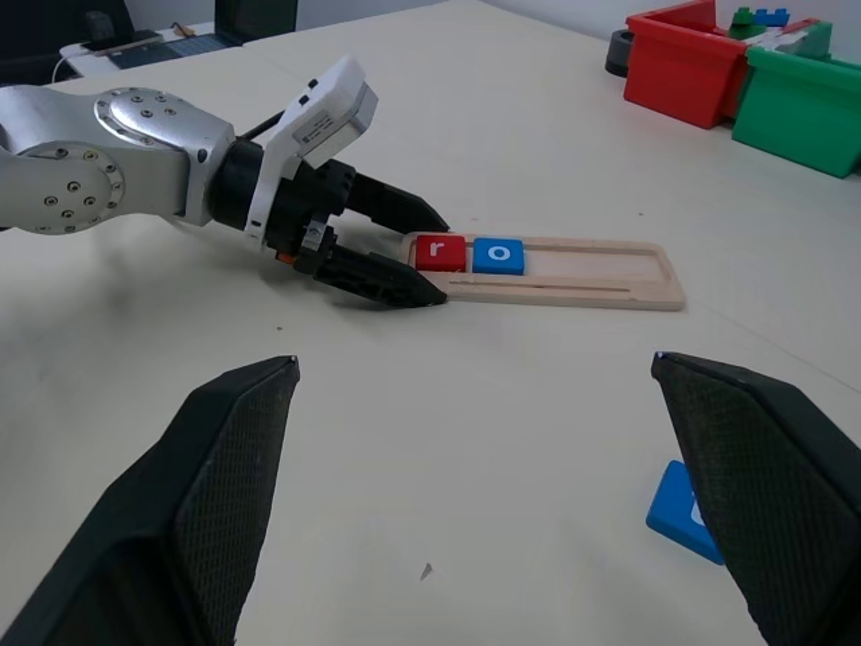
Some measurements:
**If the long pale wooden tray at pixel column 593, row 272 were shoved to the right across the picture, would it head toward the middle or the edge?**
The edge

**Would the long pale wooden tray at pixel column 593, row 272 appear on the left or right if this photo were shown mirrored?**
Left

